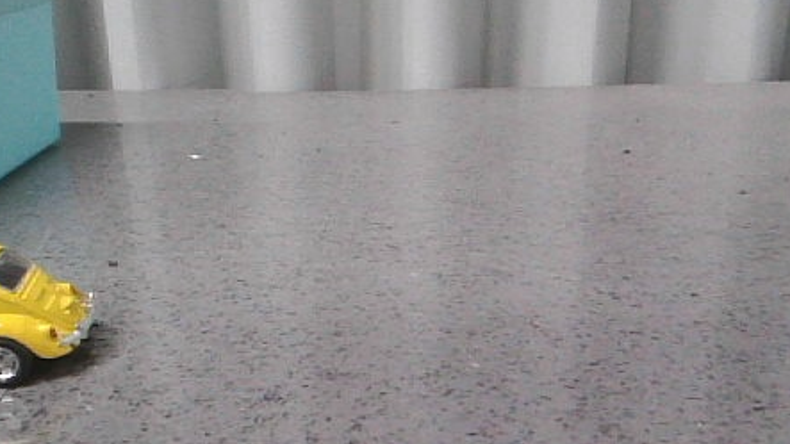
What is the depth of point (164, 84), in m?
0.73
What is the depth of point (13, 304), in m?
0.28
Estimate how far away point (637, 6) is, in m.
0.78
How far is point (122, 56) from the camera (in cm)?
72.2
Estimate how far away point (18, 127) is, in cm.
50.5
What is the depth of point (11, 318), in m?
0.27
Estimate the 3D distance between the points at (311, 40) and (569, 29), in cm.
21.0
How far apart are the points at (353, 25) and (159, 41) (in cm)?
16.8
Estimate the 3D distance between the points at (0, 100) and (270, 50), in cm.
27.6
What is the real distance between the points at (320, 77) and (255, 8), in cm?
7.9
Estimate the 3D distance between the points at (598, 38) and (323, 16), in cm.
22.7
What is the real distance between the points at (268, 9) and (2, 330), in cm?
49.1
